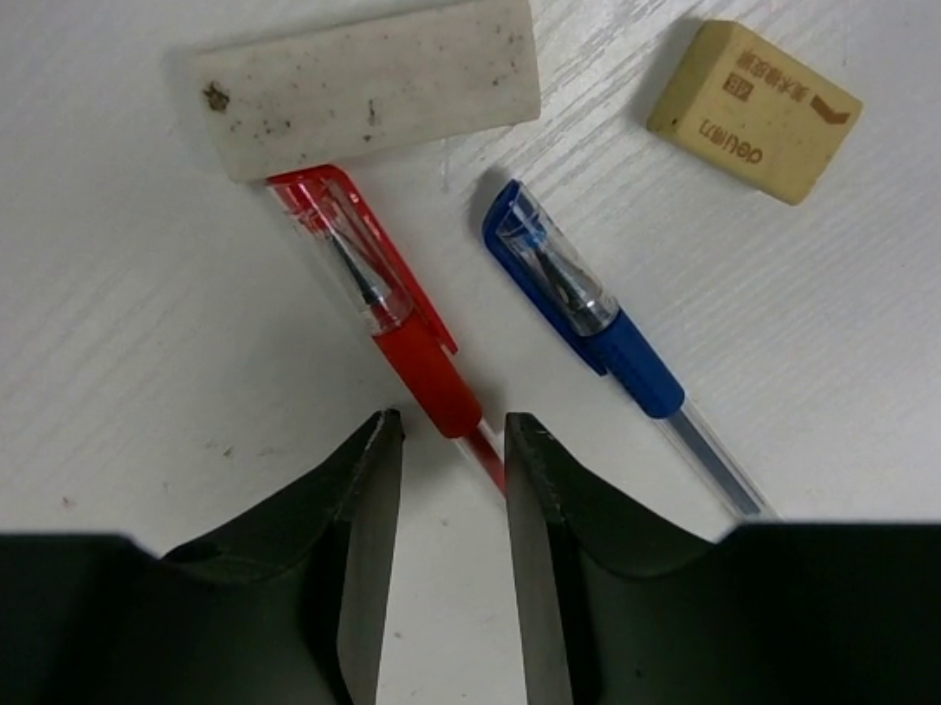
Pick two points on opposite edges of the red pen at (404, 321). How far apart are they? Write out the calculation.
Actual size ≈ 1.3 cm
Opposite edges: (375, 342), (431, 304)
Size in pixels = √((431 − 375)² + (342 − 304)²) = 68 px
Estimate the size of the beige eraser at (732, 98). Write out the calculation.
Actual size ≈ 3.4 cm
Opposite edges: (679, 68), (832, 156)
Size in pixels = √((832 − 679)² + (156 − 68)²) = 177 px
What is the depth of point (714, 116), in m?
0.12
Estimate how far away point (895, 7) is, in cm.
12.7
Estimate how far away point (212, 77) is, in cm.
10.3
